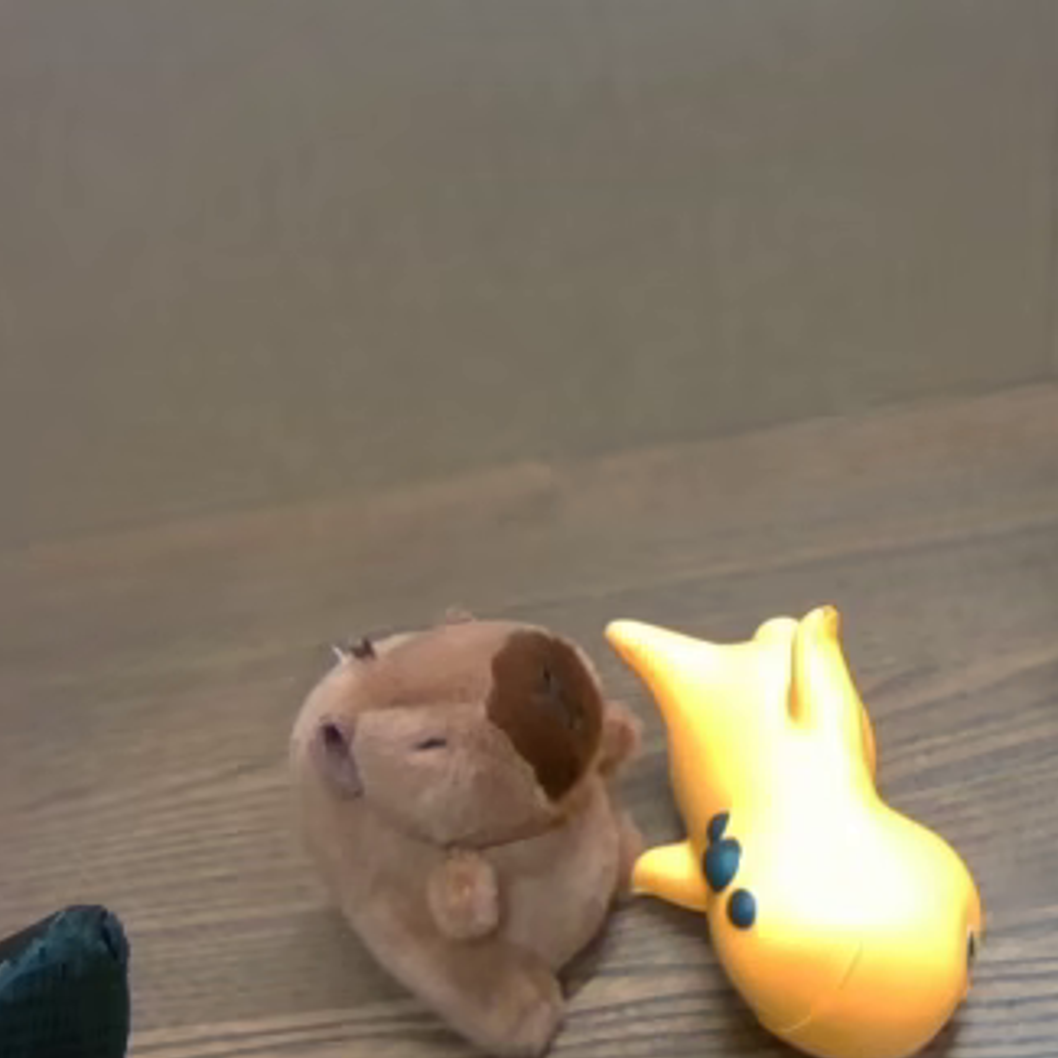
Scanning the image left to right, which of the brown plush animal or the yellow toy would the arm reach last?
The yellow toy.
Suppose a half-photo thumbnail must include the yellow toy. Which half, right or left, should it show?
Right.
